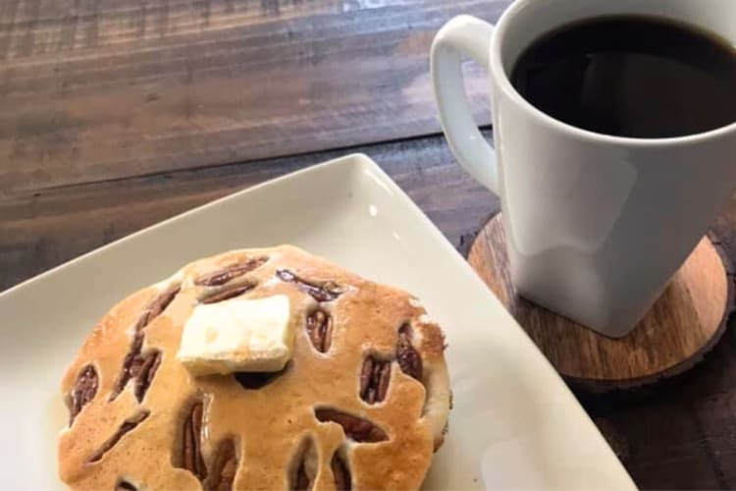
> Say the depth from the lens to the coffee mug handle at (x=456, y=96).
approximately 0.583 metres
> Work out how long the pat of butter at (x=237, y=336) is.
approximately 0.037 metres
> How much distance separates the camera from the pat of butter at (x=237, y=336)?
approximately 0.513 metres
